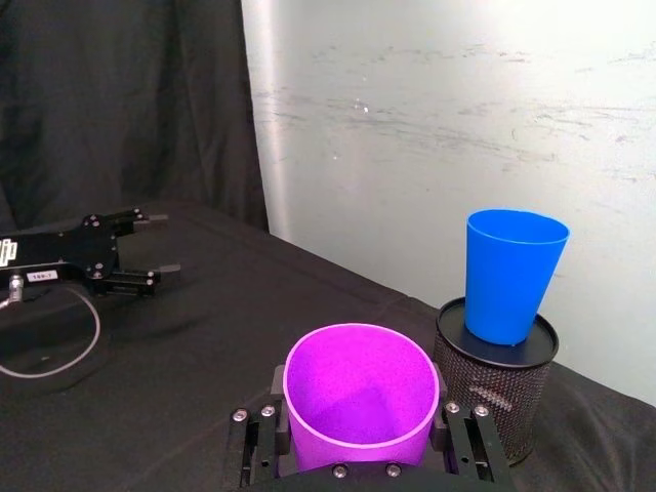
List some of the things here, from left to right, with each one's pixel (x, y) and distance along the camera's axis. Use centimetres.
- black mesh container: [509, 381], 26.1 cm
- blue cup: [513, 256], 24.4 cm

